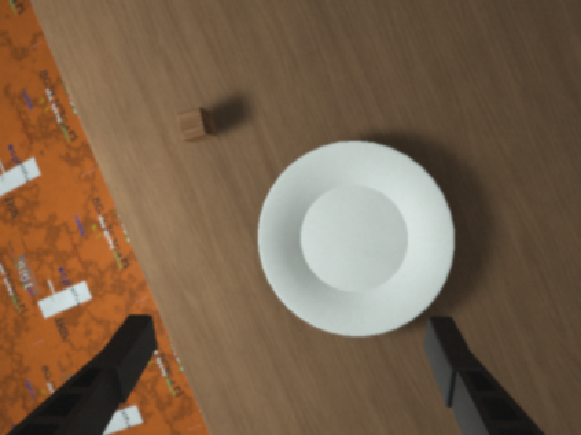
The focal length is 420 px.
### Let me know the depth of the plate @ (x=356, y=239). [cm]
40.9

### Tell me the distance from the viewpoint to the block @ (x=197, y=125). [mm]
420

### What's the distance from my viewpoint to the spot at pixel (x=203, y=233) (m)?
0.456

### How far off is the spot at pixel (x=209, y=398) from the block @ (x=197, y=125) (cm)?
29.7

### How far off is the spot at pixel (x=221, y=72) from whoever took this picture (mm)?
438

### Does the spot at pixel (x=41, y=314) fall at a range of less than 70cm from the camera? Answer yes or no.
No.

